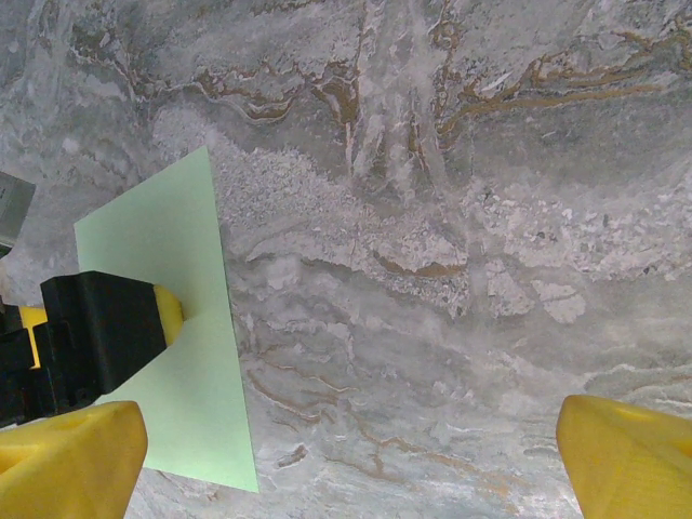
Input: How far away does point (621,82) sit from the point where this was shot? Reply in plain English.
Output: Around 12.2 cm.
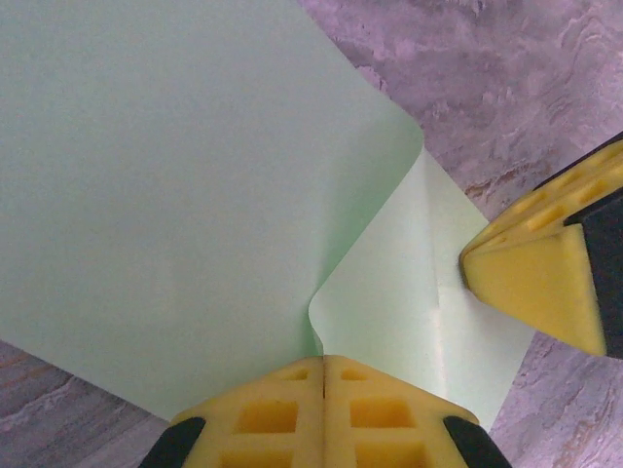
Input: How far away does point (184,325) sit from the point where this was shot? Reply in plain English.
Output: Around 8.6 cm.
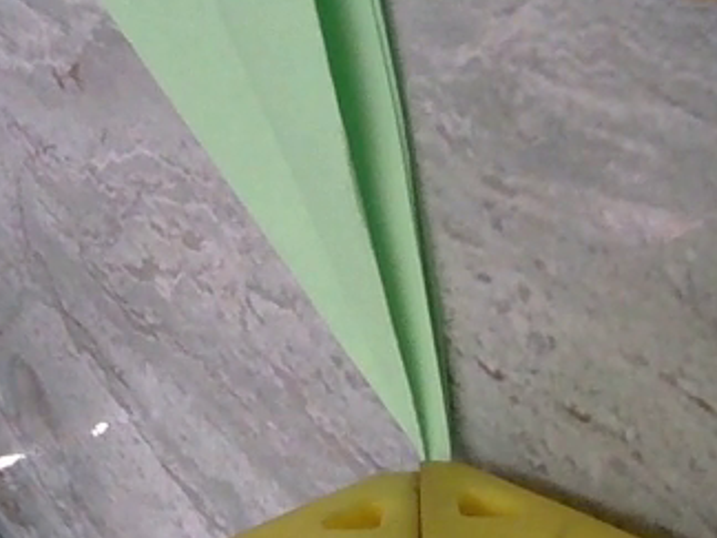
Input: How far away does point (691,490) sit from the point where this was shot? Reply in plain English.
Output: Around 7.7 cm.
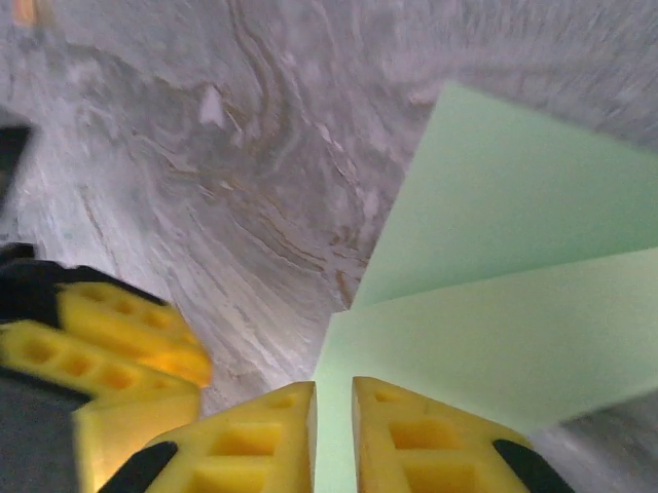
Input: How far away does point (144,320) sit from the point where this was shot? Reply in plain English.
Output: Around 16.0 cm.
